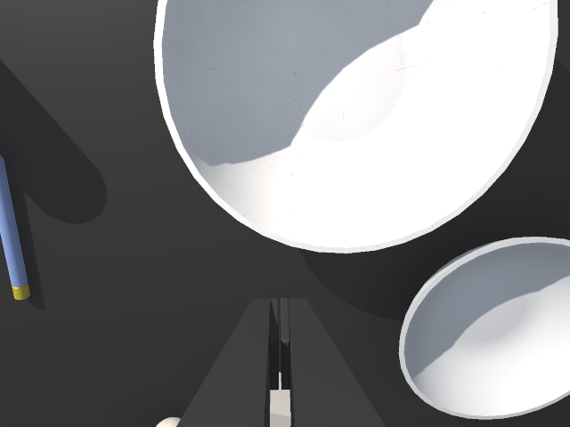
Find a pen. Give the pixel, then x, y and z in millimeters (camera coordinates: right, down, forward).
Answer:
[12, 239], at (-153, 15, 205)

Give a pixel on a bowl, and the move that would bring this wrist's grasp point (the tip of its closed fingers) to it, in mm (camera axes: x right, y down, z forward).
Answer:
(351, 108), offset (35, -84, 79)

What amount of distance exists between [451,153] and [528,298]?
0.124 meters

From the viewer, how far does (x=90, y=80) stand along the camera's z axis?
18.2 cm

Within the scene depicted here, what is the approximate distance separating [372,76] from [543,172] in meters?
0.113

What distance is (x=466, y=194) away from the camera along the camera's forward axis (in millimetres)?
165

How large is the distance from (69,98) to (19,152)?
1.68 inches

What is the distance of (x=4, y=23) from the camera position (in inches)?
6.77

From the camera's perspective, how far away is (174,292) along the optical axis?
0.749 ft

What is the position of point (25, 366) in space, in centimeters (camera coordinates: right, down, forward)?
(-17.6, 10.4, 24.8)

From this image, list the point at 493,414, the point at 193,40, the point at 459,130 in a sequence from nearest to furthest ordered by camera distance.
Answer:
the point at 193,40
the point at 459,130
the point at 493,414

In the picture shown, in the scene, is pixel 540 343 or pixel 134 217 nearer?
pixel 134 217

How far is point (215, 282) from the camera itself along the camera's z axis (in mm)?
226

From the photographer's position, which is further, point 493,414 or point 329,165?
point 493,414

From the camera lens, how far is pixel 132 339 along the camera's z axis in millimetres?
241

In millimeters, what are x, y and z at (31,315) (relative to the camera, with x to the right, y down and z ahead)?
(-161, 65, 232)

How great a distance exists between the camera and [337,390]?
65 millimetres

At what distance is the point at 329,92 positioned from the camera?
18.3 cm

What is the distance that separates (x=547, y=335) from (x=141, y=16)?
29.8cm
